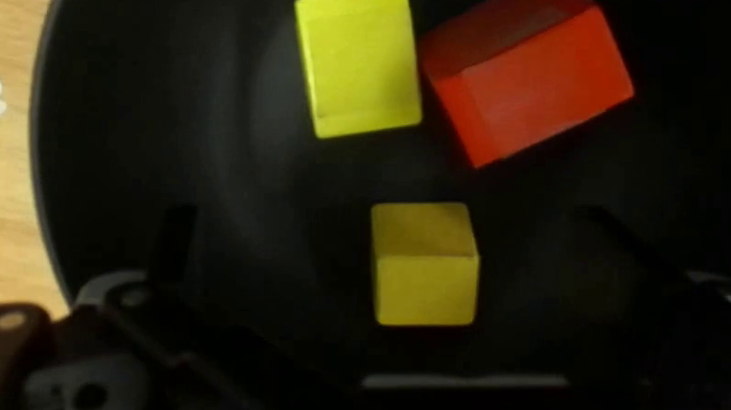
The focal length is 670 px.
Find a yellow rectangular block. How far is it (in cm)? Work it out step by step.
Location: (362, 60)
Opposite edges: (303, 68), (415, 50)
Apparent size = sqrt((415 - 303)^2 + (68 - 50)^2) = 113 px
Actual size: about 2.8 cm
Depth = focal length * actual size / apparent size = 670 * 2.8 / 113 = 16.6 cm
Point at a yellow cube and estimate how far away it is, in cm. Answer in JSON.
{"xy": [424, 267], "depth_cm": 18.0}
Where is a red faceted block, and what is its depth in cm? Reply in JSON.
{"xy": [527, 74], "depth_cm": 15.7}
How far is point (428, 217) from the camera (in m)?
0.19
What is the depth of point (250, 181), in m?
0.20
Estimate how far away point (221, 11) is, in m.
0.18
